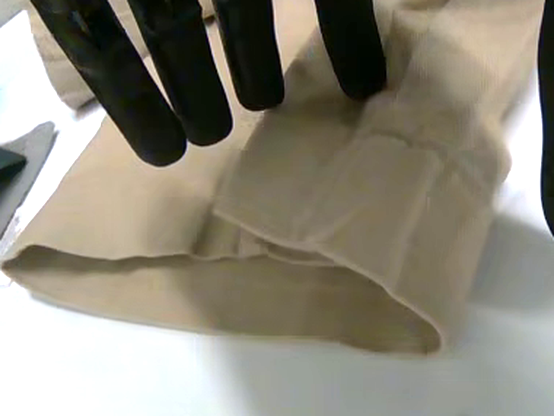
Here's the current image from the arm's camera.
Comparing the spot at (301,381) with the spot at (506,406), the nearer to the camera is the spot at (506,406).
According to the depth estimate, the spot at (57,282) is 8 inches from the camera.
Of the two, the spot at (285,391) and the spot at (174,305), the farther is the spot at (174,305).
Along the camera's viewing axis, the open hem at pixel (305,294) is 6 inches out.
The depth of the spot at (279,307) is 6 inches.
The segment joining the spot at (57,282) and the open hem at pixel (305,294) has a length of 4 inches.
